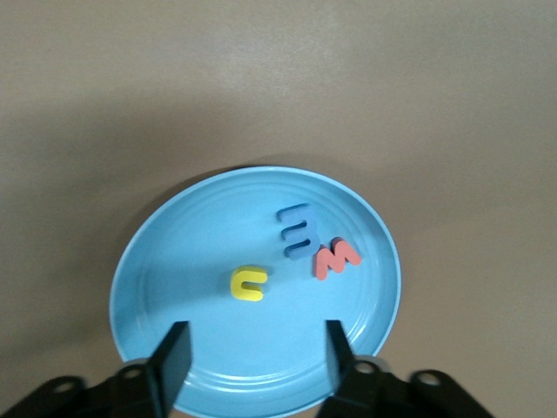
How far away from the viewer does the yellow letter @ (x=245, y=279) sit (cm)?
23.2 centimeters

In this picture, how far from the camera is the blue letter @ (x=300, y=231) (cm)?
23.5 centimeters

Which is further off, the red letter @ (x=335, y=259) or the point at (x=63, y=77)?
The red letter @ (x=335, y=259)

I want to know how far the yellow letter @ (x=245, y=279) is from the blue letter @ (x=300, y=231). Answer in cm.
5.1 centimeters

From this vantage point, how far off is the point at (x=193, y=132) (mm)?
207 millimeters

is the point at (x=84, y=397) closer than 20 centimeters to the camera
Yes

